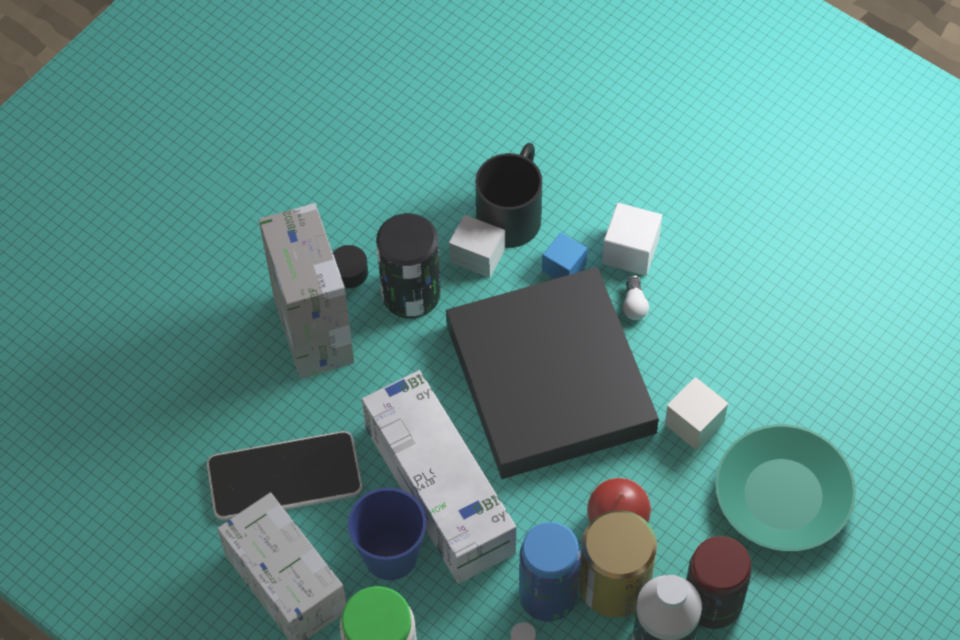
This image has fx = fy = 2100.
A straight line from the can seen at (616, 562) to the bottle seen at (667, 610) would be 0.07m long.
Measured across, the block seen at (564, 257) comes to 0.04m.
The can seen at (616, 562) has a depth from the camera of 2.06m.
From the image, the width of the can seen at (616, 562) is estimated at 0.07m.
From the viewpoint of this photo, the bottle is 2.03m away.
